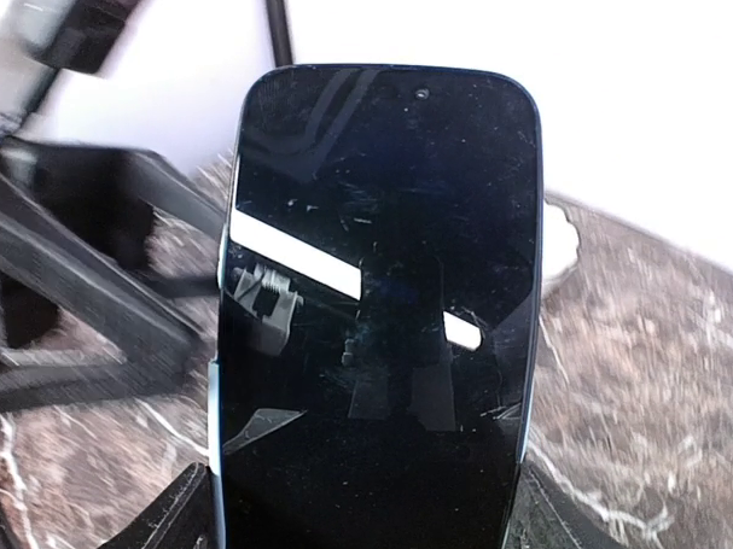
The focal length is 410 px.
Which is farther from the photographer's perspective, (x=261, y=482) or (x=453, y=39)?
(x=453, y=39)

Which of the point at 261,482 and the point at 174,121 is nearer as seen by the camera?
the point at 261,482

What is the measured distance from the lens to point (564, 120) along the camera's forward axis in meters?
0.484

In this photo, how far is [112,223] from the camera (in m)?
0.135

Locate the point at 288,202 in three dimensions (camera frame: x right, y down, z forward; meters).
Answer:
(-0.016, -0.015, 0.084)

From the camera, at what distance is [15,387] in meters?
0.063

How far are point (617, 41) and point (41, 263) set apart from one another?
0.553 meters

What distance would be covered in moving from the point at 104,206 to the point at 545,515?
167 mm

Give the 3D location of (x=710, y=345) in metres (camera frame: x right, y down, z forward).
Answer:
(0.364, 0.074, 0.328)

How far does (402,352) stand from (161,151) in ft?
2.119

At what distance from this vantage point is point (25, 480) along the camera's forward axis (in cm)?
25.6

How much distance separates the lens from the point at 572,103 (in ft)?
1.518

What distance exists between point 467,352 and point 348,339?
0.025 m

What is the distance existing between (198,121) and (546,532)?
2.349ft

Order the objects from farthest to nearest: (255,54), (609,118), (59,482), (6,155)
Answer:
(255,54) → (609,118) → (59,482) → (6,155)

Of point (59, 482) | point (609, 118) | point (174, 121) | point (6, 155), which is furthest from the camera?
point (174, 121)

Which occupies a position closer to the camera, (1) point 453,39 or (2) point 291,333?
(2) point 291,333

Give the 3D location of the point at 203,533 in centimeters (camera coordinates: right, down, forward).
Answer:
(-3.8, 6.1, 7.9)

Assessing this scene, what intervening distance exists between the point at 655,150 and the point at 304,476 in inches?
21.62

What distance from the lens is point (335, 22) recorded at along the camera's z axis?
23.68 inches

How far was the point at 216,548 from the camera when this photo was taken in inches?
3.17

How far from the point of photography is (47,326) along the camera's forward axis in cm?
11.1

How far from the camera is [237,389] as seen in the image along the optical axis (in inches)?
3.28
